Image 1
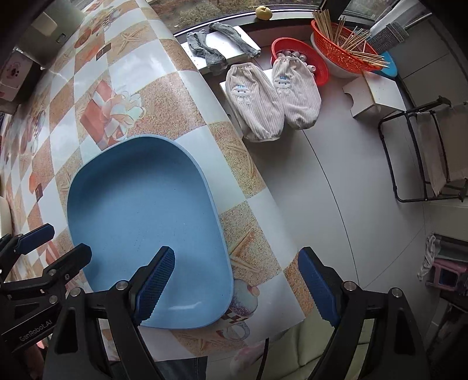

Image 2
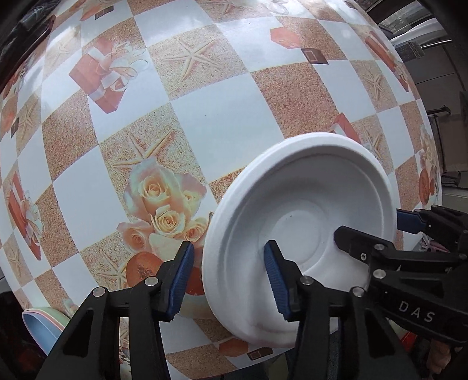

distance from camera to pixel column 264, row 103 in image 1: 390 mm.
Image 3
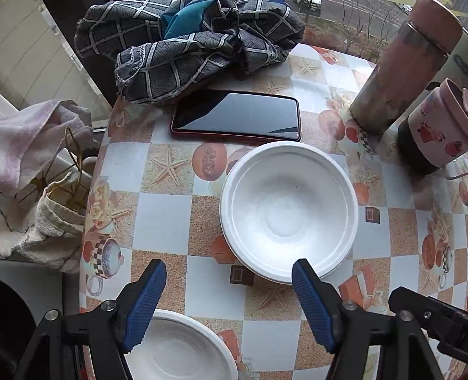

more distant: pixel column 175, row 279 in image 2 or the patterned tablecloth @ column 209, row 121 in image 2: The patterned tablecloth @ column 209, row 121 in image 2.
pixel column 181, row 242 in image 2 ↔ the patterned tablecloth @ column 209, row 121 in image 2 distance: 89 mm.
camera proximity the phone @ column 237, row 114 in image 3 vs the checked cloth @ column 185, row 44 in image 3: The checked cloth.
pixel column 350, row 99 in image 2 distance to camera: 138 mm.
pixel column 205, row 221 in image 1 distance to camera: 116 mm.
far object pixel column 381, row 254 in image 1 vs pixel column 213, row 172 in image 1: Pixel column 381, row 254 in image 1.
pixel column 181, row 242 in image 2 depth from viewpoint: 125 mm.
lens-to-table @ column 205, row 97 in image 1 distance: 130 mm.
